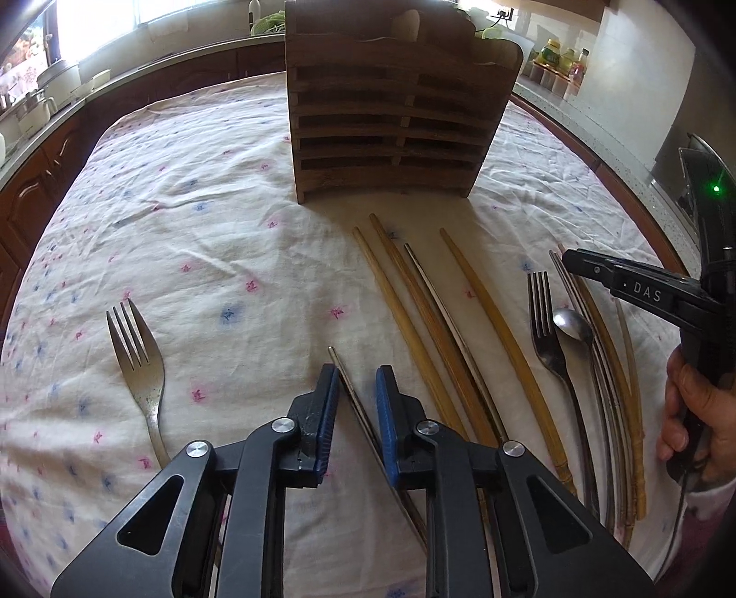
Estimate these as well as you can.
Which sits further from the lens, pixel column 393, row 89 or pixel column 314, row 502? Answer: Pixel column 393, row 89
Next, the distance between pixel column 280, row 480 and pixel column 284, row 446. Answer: 0.010 meters
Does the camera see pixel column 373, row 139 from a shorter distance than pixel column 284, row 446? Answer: Nope
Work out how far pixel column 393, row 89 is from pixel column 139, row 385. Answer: 0.213 meters
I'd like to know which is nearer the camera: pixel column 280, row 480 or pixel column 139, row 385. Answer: Pixel column 280, row 480
